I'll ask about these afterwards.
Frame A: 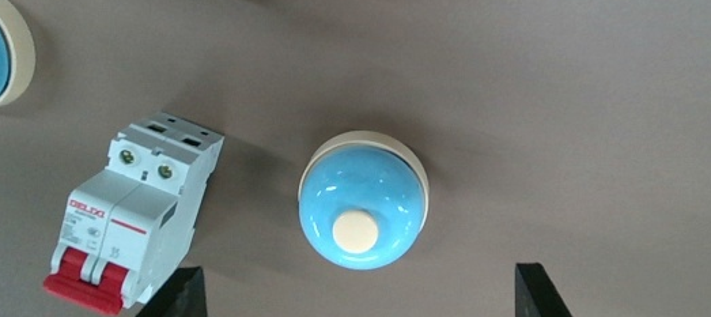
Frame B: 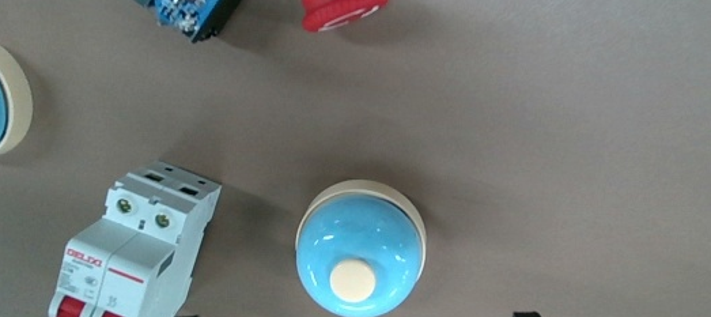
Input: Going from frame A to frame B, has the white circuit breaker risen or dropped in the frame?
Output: Dropped.
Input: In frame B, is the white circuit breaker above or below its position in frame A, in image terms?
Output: Below.
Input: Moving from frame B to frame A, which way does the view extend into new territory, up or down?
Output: Down.
